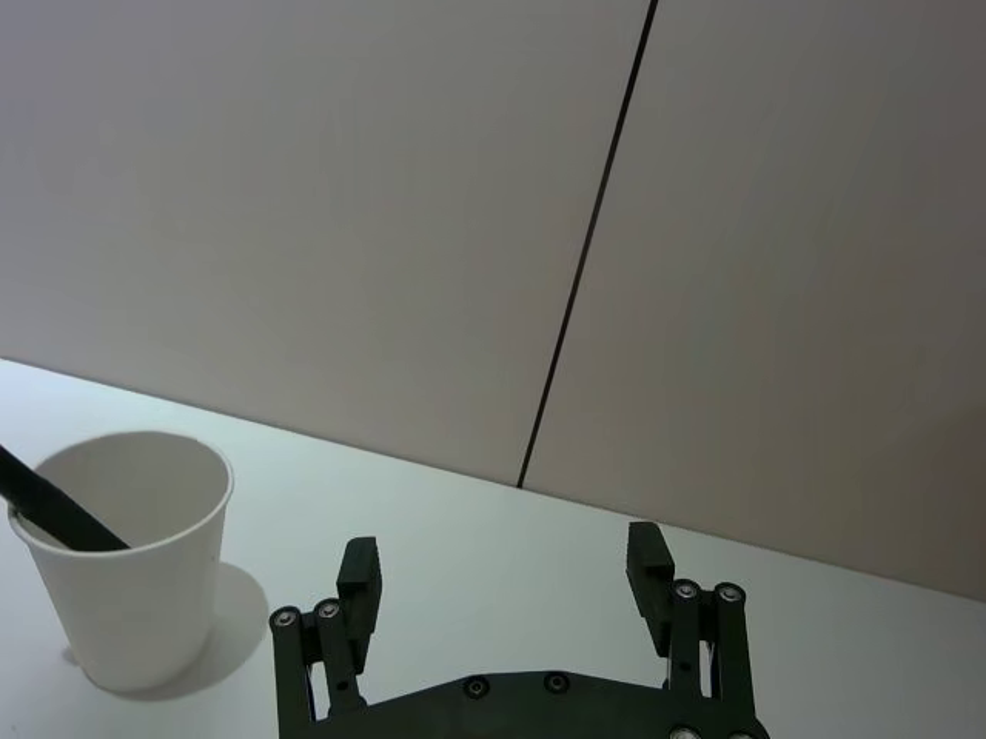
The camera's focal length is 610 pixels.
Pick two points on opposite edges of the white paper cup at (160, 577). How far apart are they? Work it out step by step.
Physical size ~ 12.8 cm
Opposite edges: (92, 438), (198, 655)
Size in pixels = sqrt((198 - 92)**2 + (655 - 438)**2) = 242 px
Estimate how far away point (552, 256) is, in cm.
40.6
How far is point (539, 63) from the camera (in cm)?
35.4
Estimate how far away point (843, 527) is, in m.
0.466
